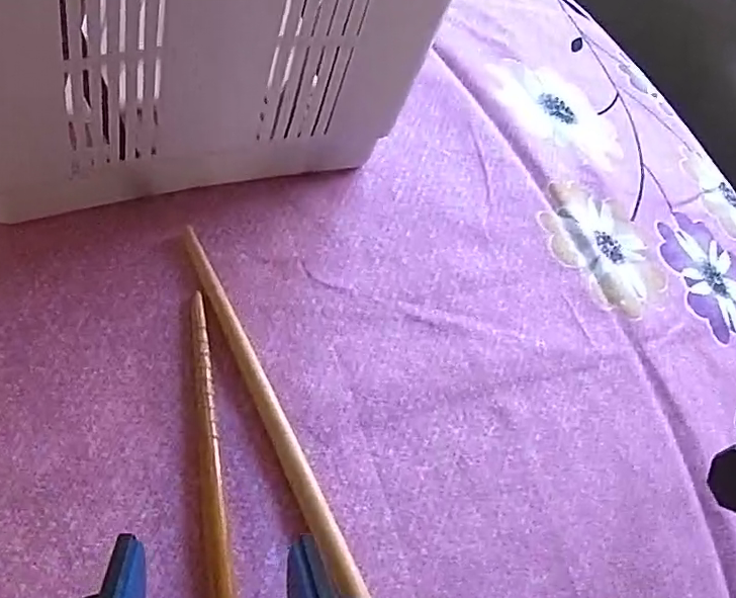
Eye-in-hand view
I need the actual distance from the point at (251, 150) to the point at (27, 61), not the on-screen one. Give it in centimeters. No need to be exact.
8 cm
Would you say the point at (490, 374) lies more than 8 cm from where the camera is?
Yes
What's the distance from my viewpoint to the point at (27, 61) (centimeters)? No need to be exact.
12 cm
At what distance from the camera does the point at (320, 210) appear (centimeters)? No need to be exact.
20 cm
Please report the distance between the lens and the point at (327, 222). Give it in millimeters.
199 mm
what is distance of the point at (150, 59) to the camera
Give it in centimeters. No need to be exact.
14 cm
